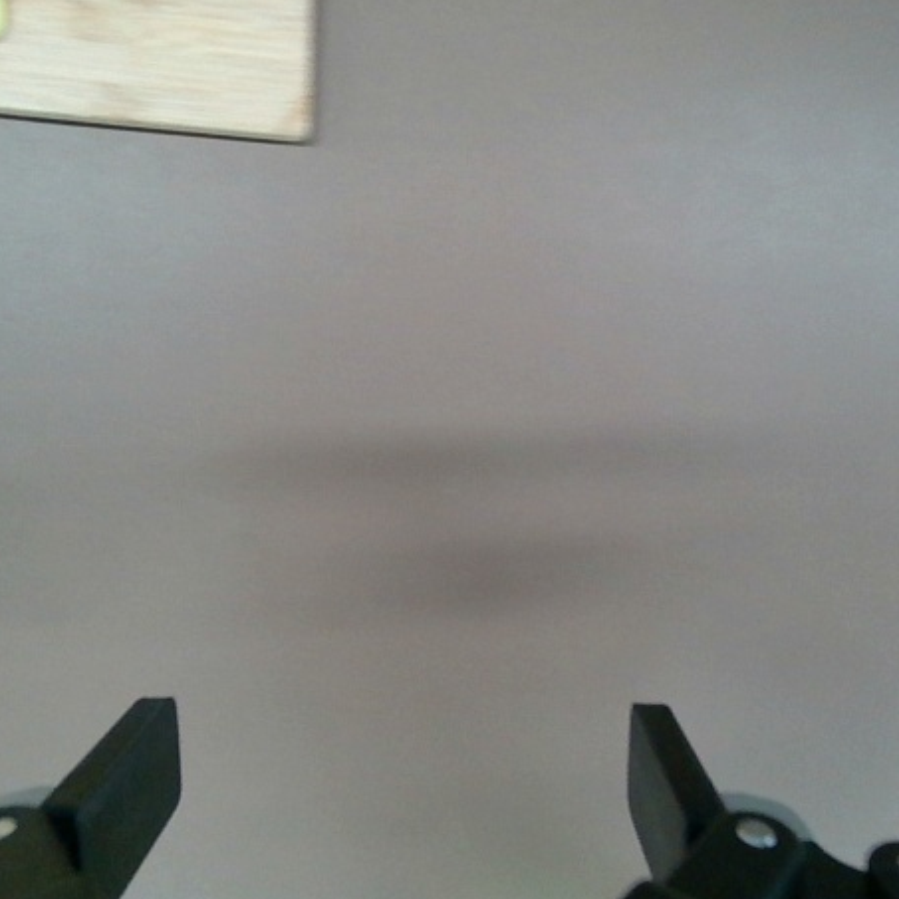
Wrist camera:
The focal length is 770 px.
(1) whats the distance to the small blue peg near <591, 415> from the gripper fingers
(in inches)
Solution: I can't see the small blue peg here.
